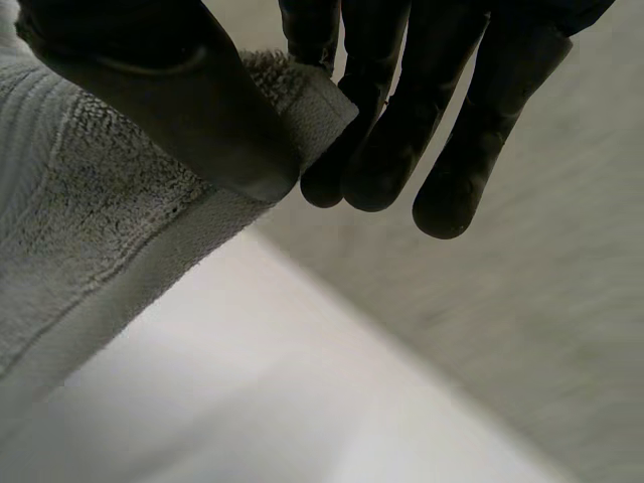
measured distance the spot at x=522, y=162 to the spot at x=590, y=191 (centimetres): 9
measured distance the spot at x=285, y=307 to the spot at x=606, y=189 (centimetres): 44
measured distance the spot at x=597, y=301 to the spot at x=619, y=400 (centimetres): 13
the spot at x=597, y=301 distance to camera (centimetres): 51
